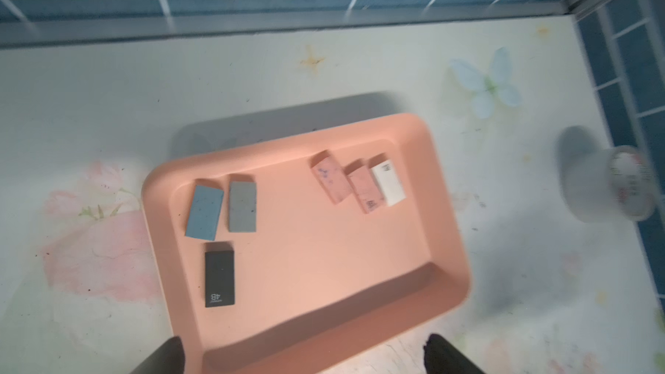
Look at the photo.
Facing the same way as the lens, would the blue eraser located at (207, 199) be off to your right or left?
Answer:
Left
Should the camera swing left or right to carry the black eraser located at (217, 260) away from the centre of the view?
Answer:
Right
